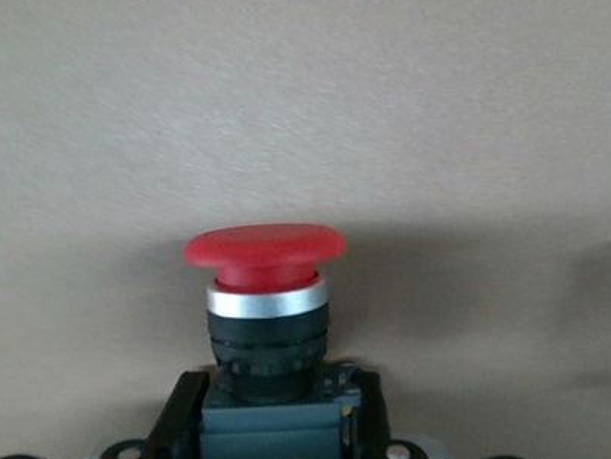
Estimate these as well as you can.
Distance from point (252, 142) to the red button at (265, 299) in meters?
Close to 0.048m.

Compare the depth of point (252, 142) and the red button at (265, 299); which is closer to the camera?
The nearer one is the red button at (265, 299).

Point (271, 250) or point (410, 5): which one is nearer the camera?
Point (271, 250) sits closer.

Based on this photo, what's the distance between point (410, 5) and point (243, 302) in meters?
I'd say 0.092m.

Can you tell me whether point (428, 52) or point (243, 302) is closer to the camera?
The closer one is point (243, 302).

